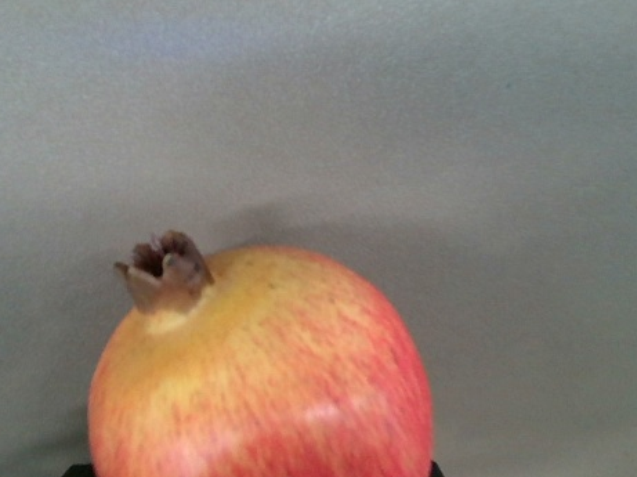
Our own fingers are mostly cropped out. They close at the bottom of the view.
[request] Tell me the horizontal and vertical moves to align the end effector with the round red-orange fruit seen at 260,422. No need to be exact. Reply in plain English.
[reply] 1 centimeter to the right and 4 centimeters up in the tool frame.
